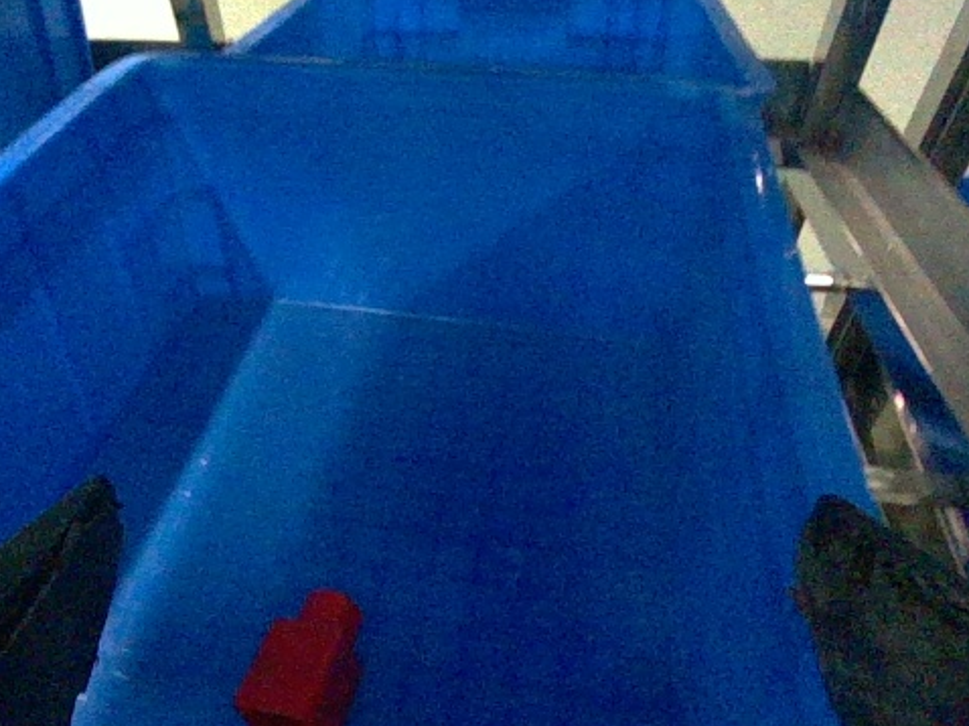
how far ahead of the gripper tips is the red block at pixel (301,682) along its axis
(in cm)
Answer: 11 centimetres
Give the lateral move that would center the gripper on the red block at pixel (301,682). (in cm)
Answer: Left by 4 centimetres
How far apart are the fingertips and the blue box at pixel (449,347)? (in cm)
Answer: 39 centimetres
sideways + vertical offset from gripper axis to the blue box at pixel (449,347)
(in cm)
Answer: Right by 3 centimetres, down by 19 centimetres
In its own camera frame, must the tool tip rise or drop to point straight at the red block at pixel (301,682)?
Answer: Down
